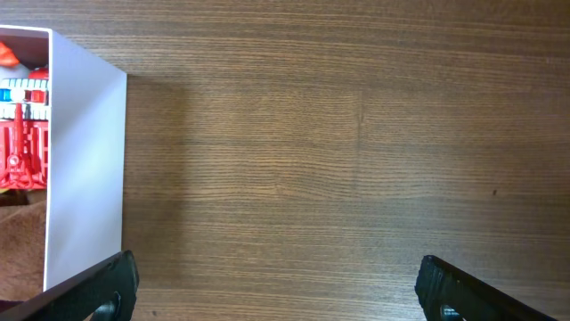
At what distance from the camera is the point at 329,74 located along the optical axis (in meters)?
0.27

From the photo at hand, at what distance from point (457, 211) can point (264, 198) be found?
0.18m

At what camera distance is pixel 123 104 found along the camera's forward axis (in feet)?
0.85

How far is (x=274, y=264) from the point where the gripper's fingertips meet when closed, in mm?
185

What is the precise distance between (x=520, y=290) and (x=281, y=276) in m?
0.23

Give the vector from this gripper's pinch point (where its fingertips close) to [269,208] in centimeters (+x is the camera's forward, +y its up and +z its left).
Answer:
(17.4, -1.0, 1.2)

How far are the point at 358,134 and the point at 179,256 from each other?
0.20m

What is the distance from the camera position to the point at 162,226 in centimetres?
26.5

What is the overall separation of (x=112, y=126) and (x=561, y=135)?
416 millimetres

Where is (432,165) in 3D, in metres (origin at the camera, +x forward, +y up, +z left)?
(0.274, -0.006, -0.143)

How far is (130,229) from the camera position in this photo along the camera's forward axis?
264mm

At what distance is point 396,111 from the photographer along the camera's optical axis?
27.3 cm

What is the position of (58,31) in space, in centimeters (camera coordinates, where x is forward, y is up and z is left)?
(26.2, 11.7, 20.5)

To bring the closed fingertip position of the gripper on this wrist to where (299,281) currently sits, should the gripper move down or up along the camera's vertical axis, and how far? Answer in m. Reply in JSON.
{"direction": "down", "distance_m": 0.079}

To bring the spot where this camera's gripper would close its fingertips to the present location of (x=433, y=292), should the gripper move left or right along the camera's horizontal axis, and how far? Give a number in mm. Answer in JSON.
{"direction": "right", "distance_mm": 45}

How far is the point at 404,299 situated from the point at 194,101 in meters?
0.27

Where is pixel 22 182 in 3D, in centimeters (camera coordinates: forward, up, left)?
(19.4, -1.6, 17.6)

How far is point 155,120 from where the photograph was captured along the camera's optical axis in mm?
265

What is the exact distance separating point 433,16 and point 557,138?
0.556ft

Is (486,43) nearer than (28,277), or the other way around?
(28,277)

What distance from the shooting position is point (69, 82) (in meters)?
0.18

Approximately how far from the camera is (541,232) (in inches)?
10.97

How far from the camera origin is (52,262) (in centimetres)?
17.2
